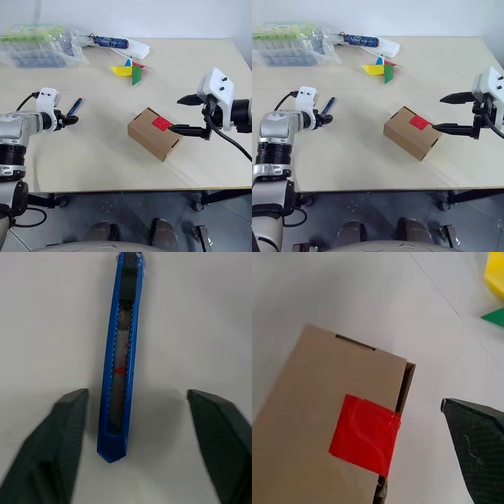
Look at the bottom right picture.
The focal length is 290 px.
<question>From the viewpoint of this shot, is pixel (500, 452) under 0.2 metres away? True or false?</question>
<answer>true</answer>
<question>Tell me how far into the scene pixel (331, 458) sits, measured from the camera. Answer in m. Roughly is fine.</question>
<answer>0.17 metres</answer>
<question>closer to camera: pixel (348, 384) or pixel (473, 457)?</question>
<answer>pixel (473, 457)</answer>
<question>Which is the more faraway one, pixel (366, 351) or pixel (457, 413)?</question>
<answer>pixel (366, 351)</answer>
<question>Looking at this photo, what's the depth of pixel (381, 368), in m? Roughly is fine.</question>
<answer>0.22 metres</answer>
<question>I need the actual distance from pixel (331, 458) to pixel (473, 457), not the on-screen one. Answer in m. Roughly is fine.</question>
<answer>0.10 metres</answer>
